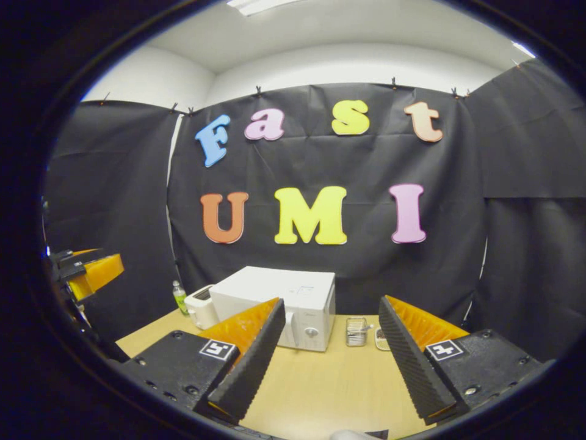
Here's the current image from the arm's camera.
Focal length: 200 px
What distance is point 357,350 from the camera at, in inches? 19.8
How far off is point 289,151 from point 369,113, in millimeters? 470
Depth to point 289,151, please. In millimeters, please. 928
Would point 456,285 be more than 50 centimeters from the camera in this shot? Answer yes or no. Yes
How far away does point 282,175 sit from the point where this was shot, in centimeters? 94.4
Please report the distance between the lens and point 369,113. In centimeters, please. 80.4
